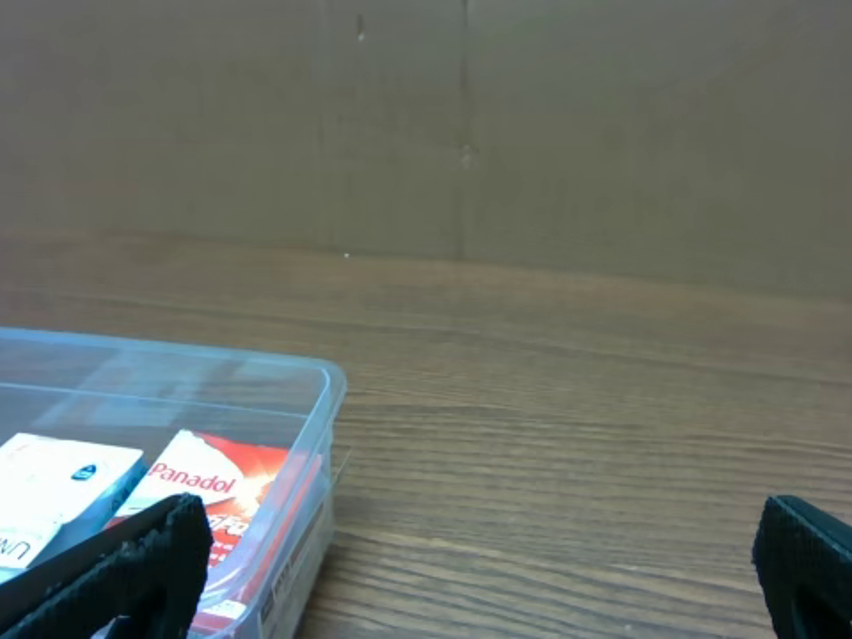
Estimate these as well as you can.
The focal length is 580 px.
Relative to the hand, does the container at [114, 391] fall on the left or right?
left
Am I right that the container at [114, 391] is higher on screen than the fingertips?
yes
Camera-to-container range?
around 30.0 cm
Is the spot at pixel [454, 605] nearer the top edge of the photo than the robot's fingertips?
no
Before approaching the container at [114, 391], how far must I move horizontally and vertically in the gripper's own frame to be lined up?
left 19.0 cm and down 8.9 cm
